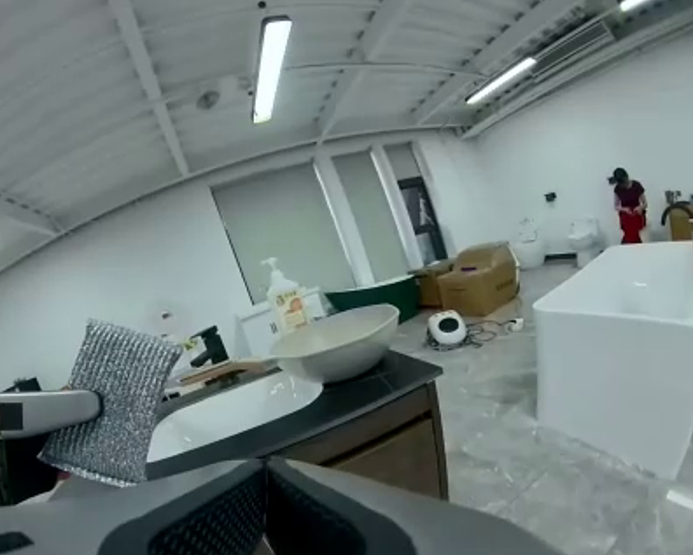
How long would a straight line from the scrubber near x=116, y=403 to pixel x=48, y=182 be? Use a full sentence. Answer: Measured in 3D, the distance from the scrubber near x=116, y=403 to pixel x=48, y=182 is 3.28 metres.
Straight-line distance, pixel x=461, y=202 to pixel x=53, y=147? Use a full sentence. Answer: As the crow flies, pixel x=461, y=202 to pixel x=53, y=147 is 5.48 metres.
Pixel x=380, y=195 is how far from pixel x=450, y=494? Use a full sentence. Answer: The segment joining pixel x=450, y=494 and pixel x=380, y=195 has a length of 4.01 metres.
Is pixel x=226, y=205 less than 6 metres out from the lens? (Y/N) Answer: Y
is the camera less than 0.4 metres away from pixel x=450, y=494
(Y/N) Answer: N
